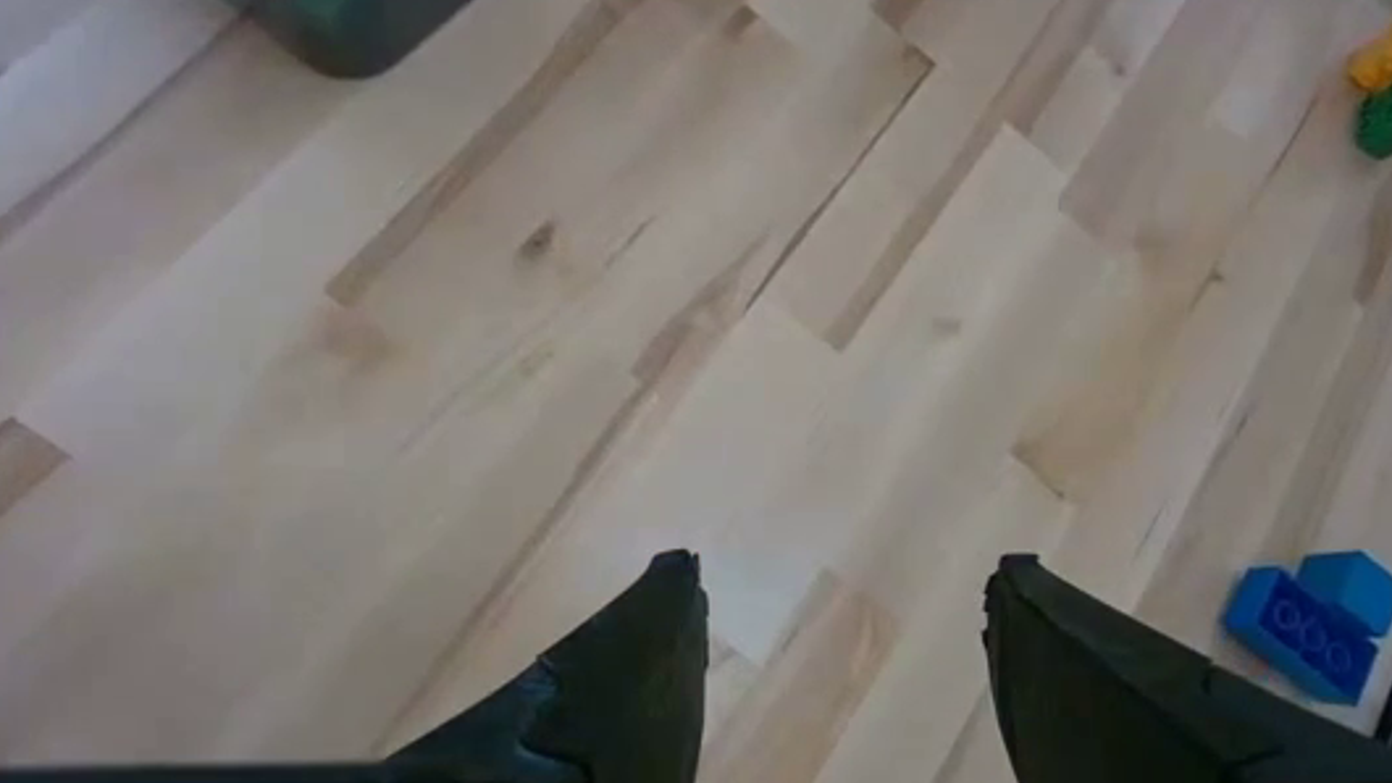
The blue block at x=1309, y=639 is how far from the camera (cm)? 38.2 cm or so.
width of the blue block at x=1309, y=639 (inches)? Just about 1.5 in.
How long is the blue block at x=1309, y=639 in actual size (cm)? close to 6.9 cm
